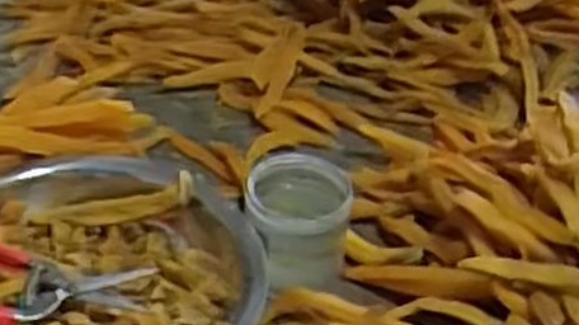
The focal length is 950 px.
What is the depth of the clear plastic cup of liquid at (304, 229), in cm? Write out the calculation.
Edge pixels: (298, 152), (298, 286)
Actual size ≈ 10.9 cm
Apparent size = 286 - 152 = 134 px
Depth = focal length · actual size / apparent size = 950 · 10.9 / 134 = 77.3 cm
